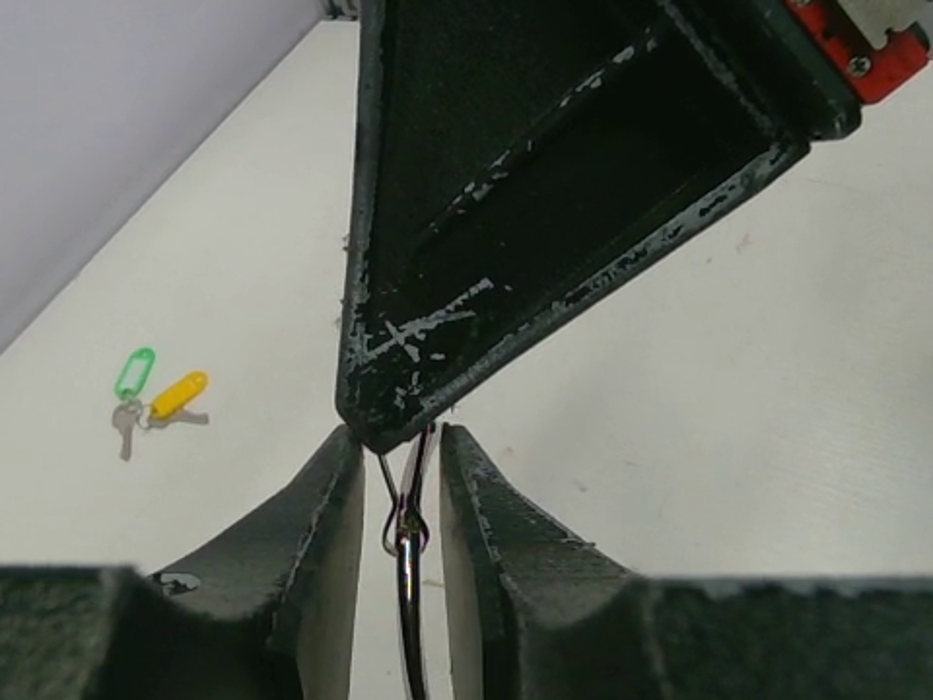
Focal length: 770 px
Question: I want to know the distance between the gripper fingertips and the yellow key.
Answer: 44.8 centimeters

